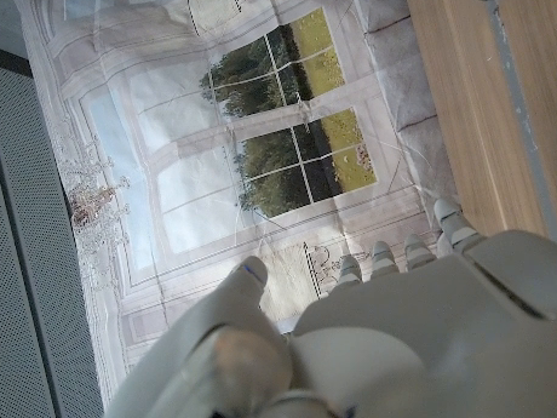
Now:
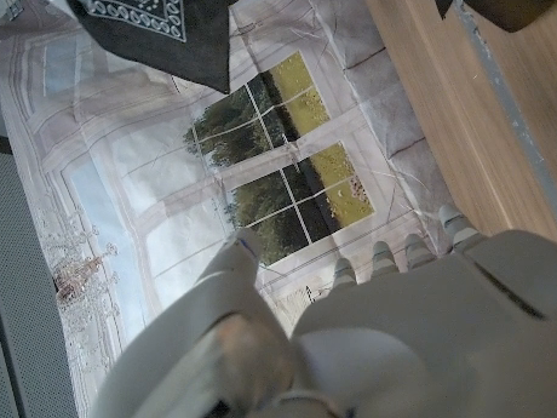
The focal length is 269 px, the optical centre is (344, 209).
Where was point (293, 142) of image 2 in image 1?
[306, 101]
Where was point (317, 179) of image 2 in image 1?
[326, 142]
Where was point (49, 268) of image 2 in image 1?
[65, 192]
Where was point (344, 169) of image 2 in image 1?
[353, 135]
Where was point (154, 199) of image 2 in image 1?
[167, 139]
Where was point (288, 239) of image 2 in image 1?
[291, 195]
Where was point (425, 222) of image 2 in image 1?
[424, 198]
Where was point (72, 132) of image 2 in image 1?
[91, 61]
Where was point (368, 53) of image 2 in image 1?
[392, 20]
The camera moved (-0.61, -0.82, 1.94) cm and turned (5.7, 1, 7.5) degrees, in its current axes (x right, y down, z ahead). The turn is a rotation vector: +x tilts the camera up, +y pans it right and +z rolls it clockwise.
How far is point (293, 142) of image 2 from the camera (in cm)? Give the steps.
In image 1: (306, 101)
Lens distortion: small, but non-square pixels can throw off triangulation
Depth by eye ≈ 52.4 cm
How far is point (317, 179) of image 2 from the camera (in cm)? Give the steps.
In image 1: (326, 142)
Lens distortion: small, but non-square pixels can throw off triangulation
Depth by eye ≈ 50.1 cm
